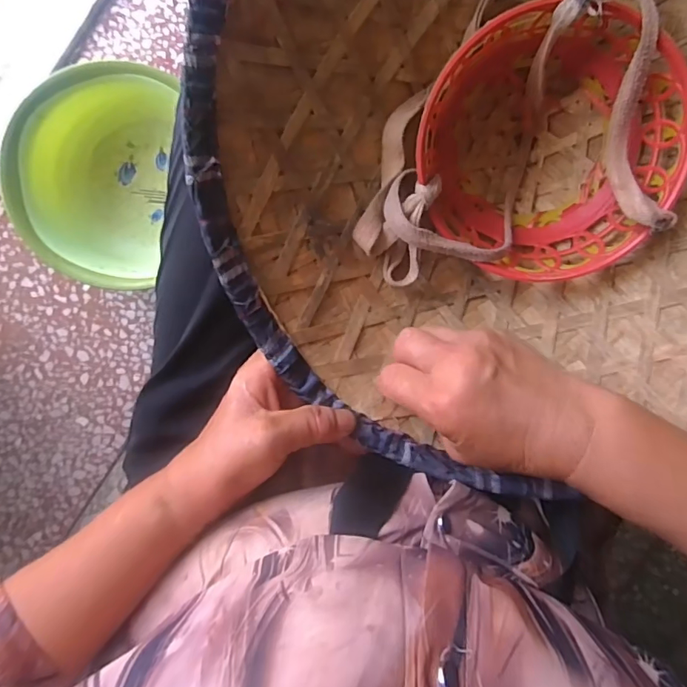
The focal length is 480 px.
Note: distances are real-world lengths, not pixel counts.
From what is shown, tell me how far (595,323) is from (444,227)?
5.24 inches

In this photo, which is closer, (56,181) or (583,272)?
(583,272)

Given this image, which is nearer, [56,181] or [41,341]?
[56,181]

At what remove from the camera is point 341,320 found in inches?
13.06

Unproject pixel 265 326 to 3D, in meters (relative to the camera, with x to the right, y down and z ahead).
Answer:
(-0.045, -0.014, 0.305)

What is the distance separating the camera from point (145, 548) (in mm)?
296

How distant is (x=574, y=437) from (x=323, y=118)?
23.6cm

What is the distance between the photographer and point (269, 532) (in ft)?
0.981

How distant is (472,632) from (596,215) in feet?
0.932

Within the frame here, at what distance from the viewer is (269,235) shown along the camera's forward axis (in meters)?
0.299

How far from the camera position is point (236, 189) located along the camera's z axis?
0.280m

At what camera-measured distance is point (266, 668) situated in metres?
0.204

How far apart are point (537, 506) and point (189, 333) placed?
0.898 ft

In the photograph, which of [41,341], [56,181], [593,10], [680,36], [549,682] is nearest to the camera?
[549,682]

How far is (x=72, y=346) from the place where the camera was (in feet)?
2.428

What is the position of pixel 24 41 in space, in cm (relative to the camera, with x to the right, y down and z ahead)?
(-41.9, -40.7, 63.7)

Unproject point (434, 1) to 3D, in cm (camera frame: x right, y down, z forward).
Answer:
(5.7, -21.7, 26.8)

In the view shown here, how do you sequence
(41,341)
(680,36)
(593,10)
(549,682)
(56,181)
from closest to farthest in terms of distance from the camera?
(549,682)
(593,10)
(680,36)
(56,181)
(41,341)

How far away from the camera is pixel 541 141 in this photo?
369 millimetres

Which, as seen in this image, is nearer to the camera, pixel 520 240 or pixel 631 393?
pixel 631 393

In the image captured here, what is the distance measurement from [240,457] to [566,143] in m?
0.334

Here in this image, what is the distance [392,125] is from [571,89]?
0.151m

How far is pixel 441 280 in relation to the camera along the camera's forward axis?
0.355 m
